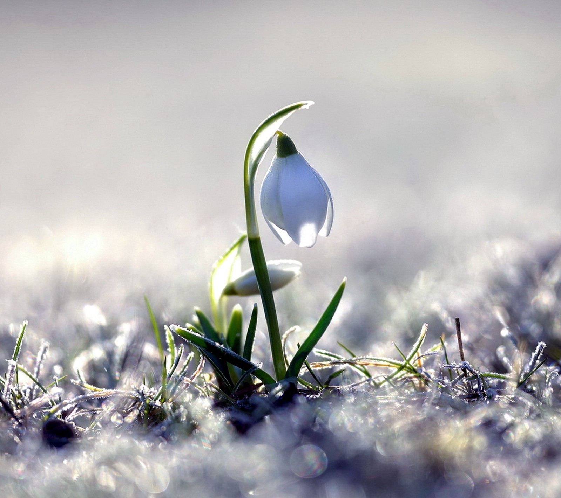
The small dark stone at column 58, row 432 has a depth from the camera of 16.9 centimeters.
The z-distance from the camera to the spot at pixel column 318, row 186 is 18.4 centimeters.
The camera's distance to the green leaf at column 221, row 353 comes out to 18.5 centimeters.
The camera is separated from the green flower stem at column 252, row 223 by 18.8 centimeters.
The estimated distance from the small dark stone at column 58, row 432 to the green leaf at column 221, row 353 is 3.7 centimeters.
